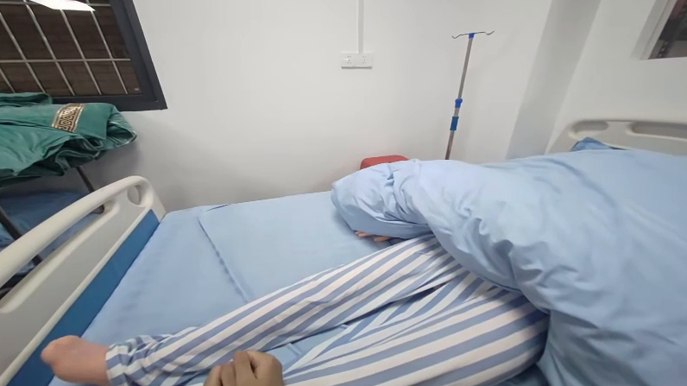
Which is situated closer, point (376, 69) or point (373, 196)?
point (373, 196)

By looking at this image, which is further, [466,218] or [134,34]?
[134,34]

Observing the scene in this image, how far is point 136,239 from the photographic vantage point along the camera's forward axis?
0.831 m

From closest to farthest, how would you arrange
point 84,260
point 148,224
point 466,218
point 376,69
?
point 466,218 < point 84,260 < point 148,224 < point 376,69

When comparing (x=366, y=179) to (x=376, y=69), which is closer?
(x=366, y=179)

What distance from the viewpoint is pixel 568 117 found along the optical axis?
53.45 inches

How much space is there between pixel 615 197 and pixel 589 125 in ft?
3.740

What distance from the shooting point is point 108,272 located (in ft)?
2.275

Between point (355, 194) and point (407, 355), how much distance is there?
0.469 metres

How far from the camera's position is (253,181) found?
5.249 feet

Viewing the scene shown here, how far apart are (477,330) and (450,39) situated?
60.45 inches

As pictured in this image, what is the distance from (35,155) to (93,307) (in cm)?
68.4

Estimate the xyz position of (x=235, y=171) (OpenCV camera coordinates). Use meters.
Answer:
(-0.687, -0.178, 1.666)

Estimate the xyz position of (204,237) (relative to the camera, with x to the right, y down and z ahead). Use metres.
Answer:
(-0.455, 0.190, 0.893)

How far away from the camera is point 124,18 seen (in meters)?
0.945

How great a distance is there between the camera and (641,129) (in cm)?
118.6

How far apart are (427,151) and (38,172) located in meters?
1.810

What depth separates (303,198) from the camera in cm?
114.8

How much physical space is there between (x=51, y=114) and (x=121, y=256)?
2.413 feet

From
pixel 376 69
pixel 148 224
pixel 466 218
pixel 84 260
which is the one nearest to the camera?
pixel 466 218

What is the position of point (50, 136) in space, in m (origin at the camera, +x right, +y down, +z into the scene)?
(-1.008, -0.255, 0.853)

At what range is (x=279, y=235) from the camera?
2.994 feet

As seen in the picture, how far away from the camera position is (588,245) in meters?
0.414
